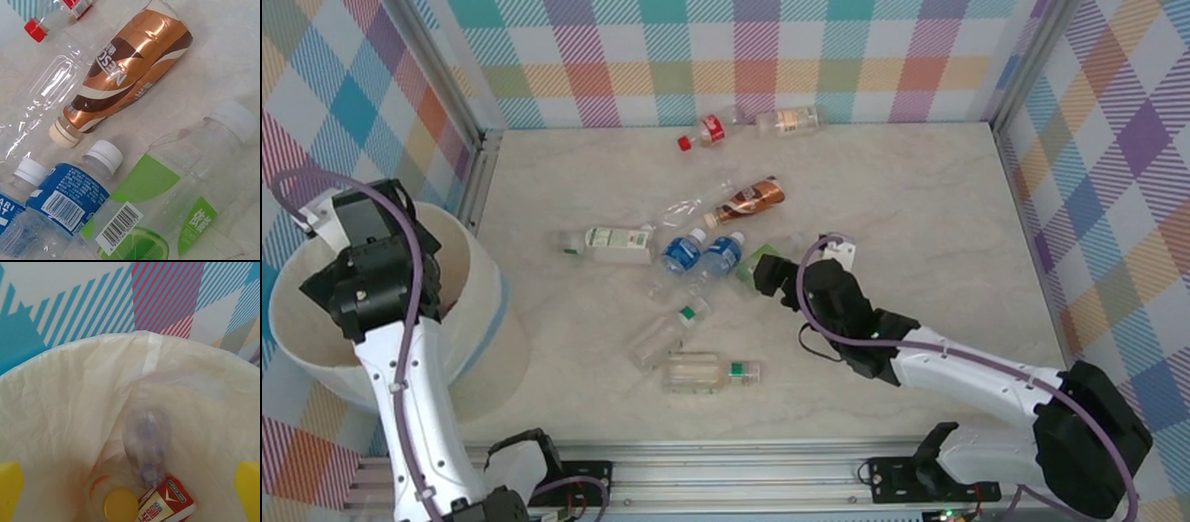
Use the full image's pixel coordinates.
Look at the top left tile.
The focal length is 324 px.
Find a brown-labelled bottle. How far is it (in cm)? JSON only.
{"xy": [122, 77], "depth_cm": 29.0}
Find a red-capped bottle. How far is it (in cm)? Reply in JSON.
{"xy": [56, 3], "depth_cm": 43.0}
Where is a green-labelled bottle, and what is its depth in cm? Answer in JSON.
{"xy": [155, 226], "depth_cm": 19.9}
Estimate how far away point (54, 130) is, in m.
0.335
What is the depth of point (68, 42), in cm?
33.3
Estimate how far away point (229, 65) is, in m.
0.285
